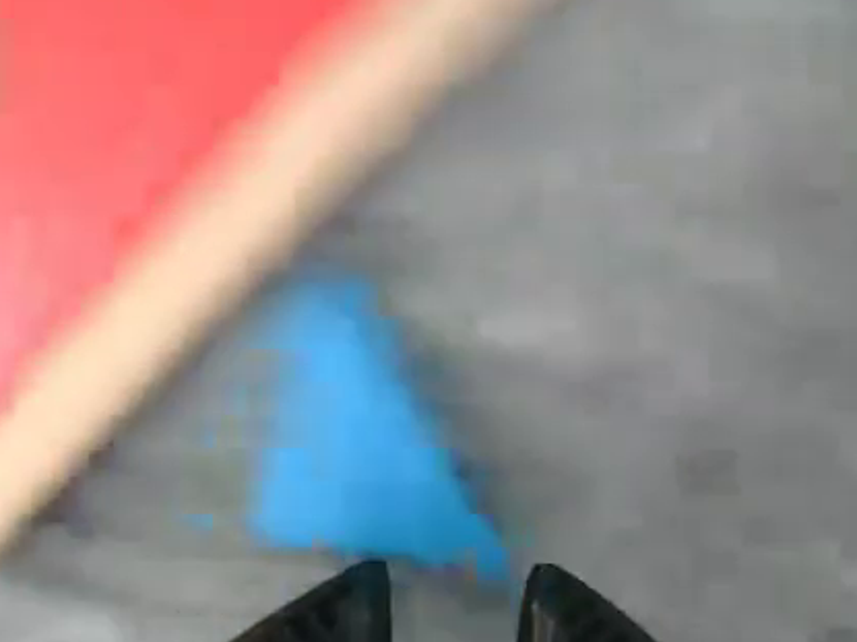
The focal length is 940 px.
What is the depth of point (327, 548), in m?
0.128
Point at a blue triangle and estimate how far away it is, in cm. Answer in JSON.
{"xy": [350, 451], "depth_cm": 12.4}
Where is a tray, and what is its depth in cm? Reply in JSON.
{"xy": [238, 263], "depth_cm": 10.7}
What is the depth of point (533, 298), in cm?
12.0
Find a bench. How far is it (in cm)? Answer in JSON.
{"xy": [816, 366], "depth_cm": 12.5}
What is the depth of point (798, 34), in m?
0.113
